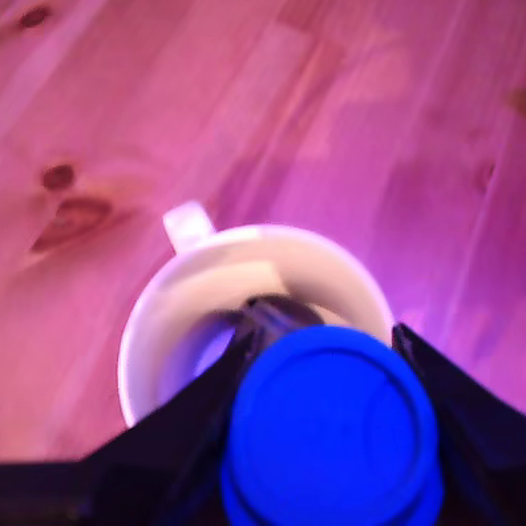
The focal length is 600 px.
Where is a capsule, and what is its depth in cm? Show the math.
Location: (332, 427)
Opposite edges: (229, 425), (436, 425)
Apparent size = 436 - 229 = 207 px
Actual size ≈ 2.9 cm
Distance = focal length * actual size / apparent size = 600 * 2.9 / 207 = 8.4 cm
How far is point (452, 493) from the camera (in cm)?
8.7
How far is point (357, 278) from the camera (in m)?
0.188
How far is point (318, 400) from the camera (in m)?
0.087
